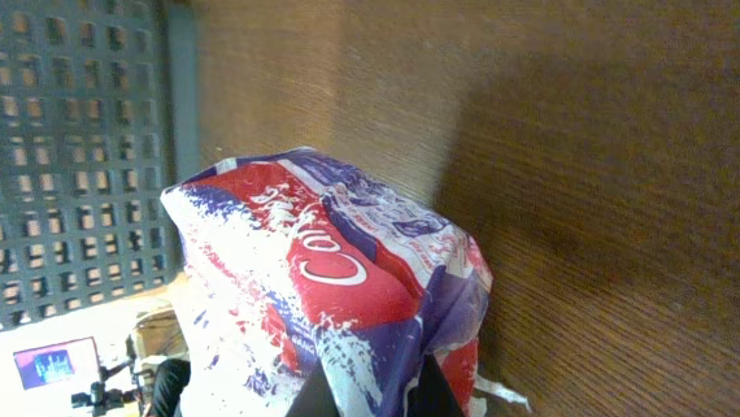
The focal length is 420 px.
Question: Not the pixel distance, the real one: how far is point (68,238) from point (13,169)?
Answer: Best guess: 8.7 cm.

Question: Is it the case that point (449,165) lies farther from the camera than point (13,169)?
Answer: no

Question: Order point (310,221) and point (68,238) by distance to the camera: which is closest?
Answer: It looks like point (310,221) is nearer.

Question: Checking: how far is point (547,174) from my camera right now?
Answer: 12.0 cm, roughly.

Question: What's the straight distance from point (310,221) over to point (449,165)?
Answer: Just about 6.6 cm.

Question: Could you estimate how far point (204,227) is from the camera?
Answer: Maybe 12.4 cm.

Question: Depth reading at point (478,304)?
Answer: About 10.0 cm from the camera.

